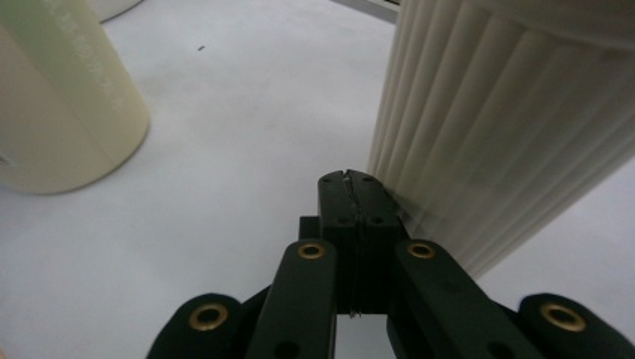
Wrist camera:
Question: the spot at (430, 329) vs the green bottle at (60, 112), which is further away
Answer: green bottle at (60, 112)

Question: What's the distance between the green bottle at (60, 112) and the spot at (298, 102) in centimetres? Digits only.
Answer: 11.7

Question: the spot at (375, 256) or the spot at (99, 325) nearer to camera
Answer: spot at (375, 256)

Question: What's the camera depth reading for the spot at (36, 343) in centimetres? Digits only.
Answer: 12.4

